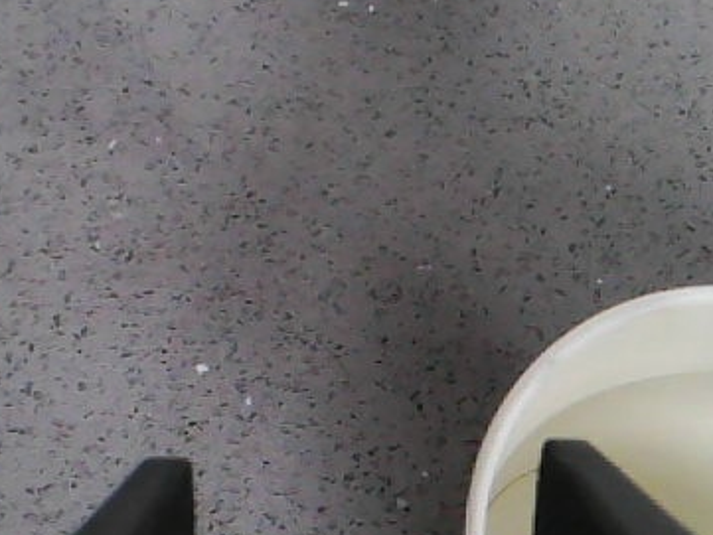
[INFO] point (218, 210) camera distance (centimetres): 30.8
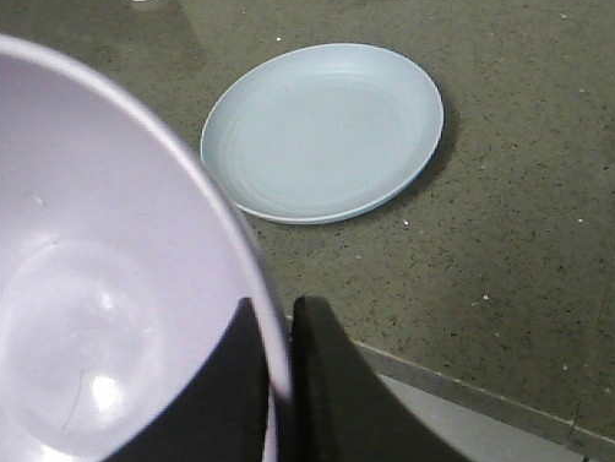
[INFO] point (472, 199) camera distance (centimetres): 51.0
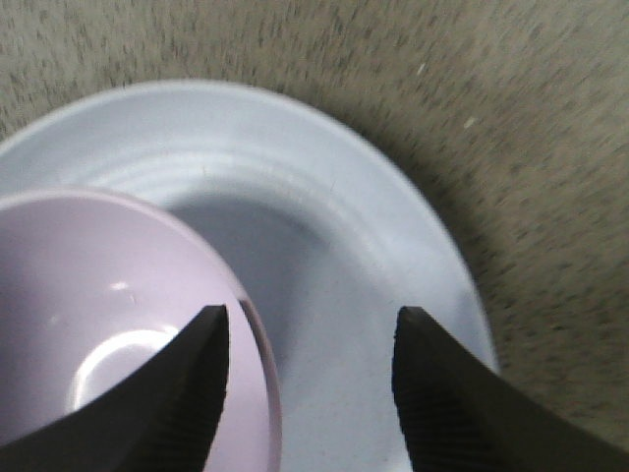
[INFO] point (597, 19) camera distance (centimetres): 21.0
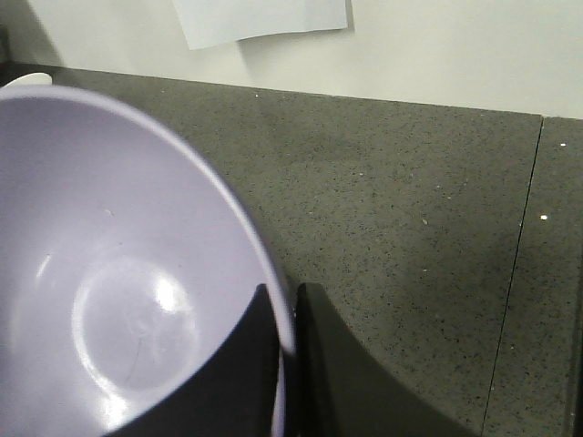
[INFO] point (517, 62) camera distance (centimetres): 52.5
